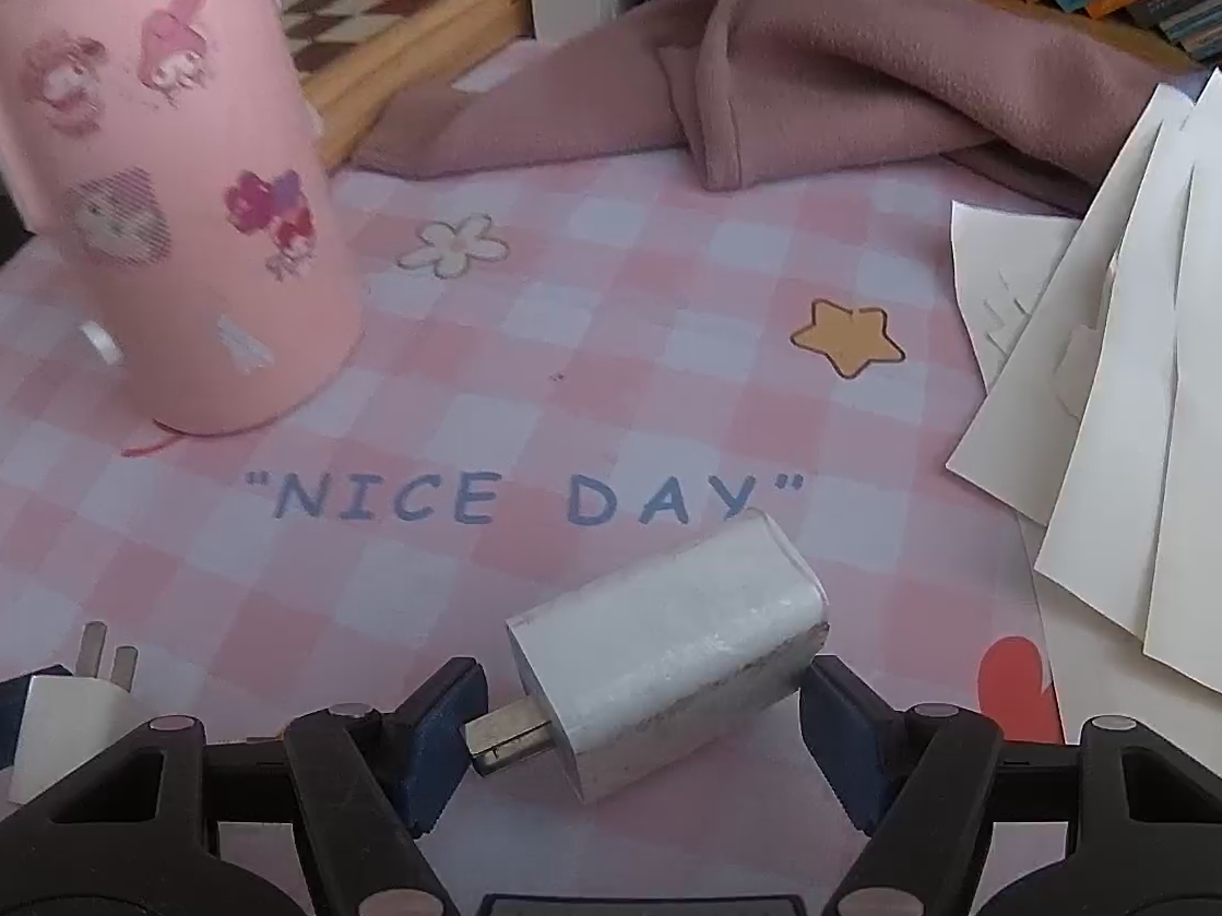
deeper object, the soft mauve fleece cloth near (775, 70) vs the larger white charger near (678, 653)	soft mauve fleece cloth
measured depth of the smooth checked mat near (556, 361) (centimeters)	24.3
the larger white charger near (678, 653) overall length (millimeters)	58
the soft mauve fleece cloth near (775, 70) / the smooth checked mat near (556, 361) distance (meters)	0.165
